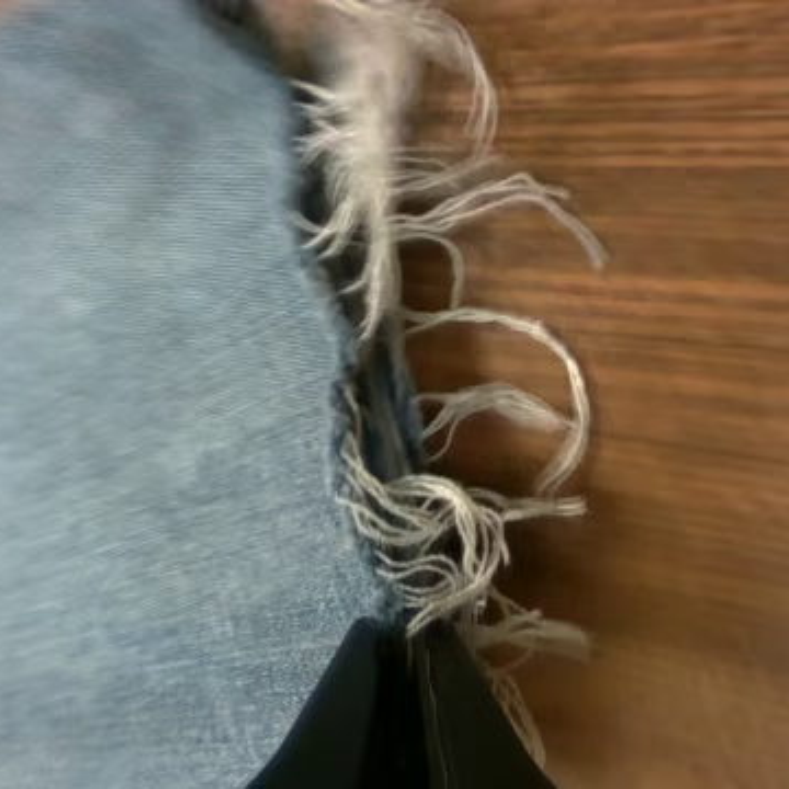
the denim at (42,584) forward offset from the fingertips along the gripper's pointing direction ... 3.2 cm
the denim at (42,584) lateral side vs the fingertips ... left
